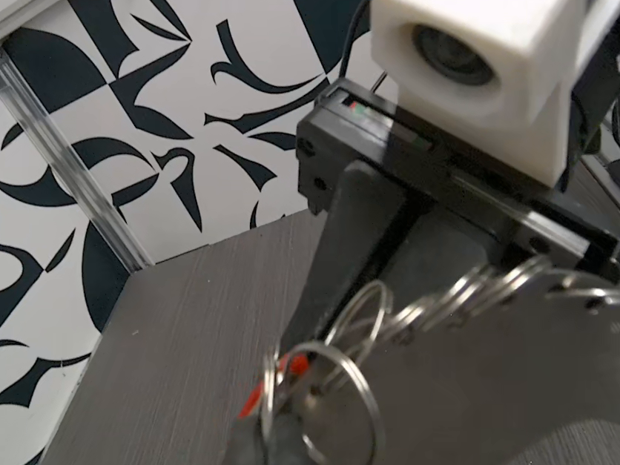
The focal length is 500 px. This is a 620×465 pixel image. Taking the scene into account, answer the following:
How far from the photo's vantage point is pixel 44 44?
72.3 cm

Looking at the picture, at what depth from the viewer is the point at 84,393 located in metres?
0.698

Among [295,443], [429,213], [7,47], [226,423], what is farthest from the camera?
[7,47]

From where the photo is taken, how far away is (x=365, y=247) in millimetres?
144

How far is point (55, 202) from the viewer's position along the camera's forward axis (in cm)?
81.3

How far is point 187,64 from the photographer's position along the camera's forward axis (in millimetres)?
735

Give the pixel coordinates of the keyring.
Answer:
(348, 409)

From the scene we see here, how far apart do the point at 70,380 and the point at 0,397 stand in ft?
0.397

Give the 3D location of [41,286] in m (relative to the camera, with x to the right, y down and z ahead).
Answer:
(-0.417, 0.077, 0.745)

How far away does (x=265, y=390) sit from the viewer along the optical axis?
4.02 inches

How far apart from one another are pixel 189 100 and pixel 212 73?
0.060m

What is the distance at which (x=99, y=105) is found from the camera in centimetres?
78.0

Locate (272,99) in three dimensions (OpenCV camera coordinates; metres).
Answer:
(-0.061, -0.198, 0.765)

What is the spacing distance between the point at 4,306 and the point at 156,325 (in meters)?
0.213

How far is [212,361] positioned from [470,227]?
0.534 meters

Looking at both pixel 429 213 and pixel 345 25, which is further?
pixel 345 25

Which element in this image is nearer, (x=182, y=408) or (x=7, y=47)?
(x=182, y=408)

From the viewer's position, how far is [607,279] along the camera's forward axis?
0.144 metres
